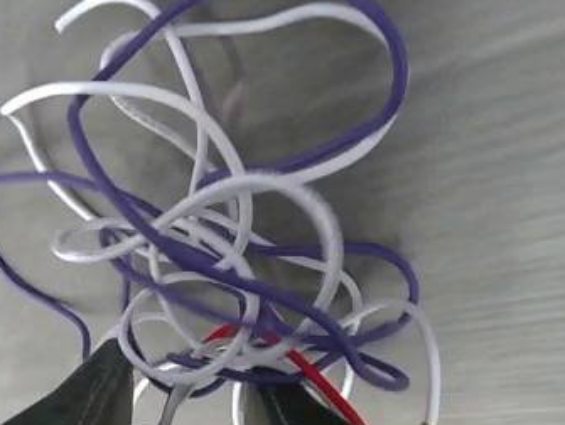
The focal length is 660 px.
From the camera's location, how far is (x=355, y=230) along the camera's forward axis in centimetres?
12.9

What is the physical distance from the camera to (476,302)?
13.2 cm

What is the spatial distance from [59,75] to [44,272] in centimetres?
5.2

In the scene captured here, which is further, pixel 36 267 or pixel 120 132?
pixel 36 267

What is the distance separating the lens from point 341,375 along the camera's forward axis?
0.487 ft

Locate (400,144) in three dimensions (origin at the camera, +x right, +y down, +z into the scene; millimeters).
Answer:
(20, -11, 119)

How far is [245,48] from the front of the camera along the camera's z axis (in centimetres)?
11.6

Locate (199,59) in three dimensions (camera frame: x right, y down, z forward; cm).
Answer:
(-1.5, -2.7, 11.9)

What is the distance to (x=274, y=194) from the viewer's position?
12.7 cm

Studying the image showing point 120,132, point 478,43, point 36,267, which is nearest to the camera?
point 478,43

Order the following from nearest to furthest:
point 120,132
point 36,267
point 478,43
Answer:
point 478,43, point 120,132, point 36,267

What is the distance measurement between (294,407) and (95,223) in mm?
63

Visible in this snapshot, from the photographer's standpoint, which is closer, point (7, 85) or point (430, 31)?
point (430, 31)

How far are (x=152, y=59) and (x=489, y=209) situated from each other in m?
0.07

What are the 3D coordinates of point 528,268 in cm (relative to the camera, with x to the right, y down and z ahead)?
(4.4, 1.1, 12.5)

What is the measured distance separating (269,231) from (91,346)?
0.07 m

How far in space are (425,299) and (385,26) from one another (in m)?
0.05

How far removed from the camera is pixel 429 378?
0.14 m

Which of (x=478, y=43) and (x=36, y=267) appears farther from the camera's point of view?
(x=36, y=267)

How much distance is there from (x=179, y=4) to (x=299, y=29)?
0.02 meters

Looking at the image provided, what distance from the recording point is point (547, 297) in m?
0.13

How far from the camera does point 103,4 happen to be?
0.12 m

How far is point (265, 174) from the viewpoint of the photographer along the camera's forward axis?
120mm
